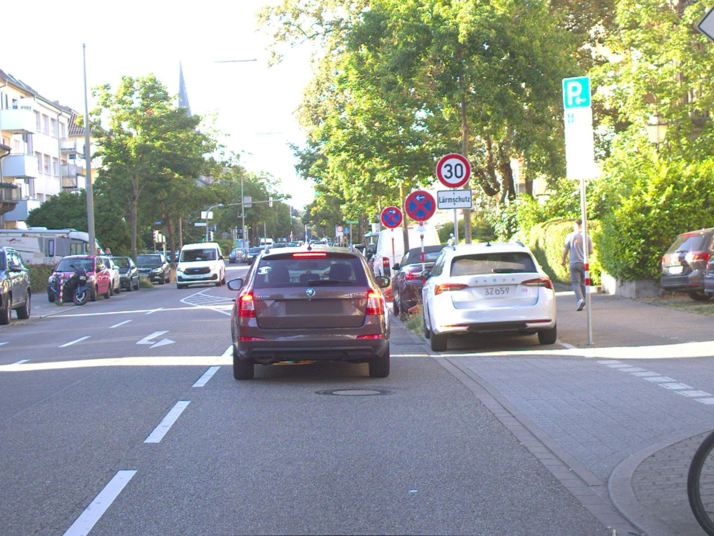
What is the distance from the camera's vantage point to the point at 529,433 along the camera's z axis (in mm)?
12082

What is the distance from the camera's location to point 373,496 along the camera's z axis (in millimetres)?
9198

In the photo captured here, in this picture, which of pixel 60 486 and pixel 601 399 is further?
pixel 601 399

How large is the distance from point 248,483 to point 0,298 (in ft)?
87.1

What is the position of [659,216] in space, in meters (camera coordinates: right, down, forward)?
(6.38, -1.07, 32.27)

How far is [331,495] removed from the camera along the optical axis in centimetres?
927

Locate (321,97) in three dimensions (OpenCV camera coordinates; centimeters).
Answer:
(-115, -546, 4928)

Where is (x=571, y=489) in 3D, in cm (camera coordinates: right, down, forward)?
(134, 137, 955)

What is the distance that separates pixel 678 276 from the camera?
30.5m

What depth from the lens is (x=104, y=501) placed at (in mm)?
9145

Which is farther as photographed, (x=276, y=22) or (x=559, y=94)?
(x=276, y=22)

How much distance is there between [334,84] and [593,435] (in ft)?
121

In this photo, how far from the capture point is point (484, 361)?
64.1 feet

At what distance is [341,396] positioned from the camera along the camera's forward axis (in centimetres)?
1502

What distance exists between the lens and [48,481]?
9.89m

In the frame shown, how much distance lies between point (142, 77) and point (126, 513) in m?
58.6

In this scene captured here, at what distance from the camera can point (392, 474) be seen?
33.4 feet

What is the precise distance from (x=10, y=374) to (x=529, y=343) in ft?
24.6

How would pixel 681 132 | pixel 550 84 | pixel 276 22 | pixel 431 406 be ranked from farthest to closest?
pixel 276 22, pixel 681 132, pixel 550 84, pixel 431 406

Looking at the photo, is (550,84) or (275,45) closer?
(550,84)

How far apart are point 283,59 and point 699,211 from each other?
73.2ft

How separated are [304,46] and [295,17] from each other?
1016mm

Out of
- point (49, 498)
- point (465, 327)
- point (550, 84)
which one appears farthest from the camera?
point (550, 84)
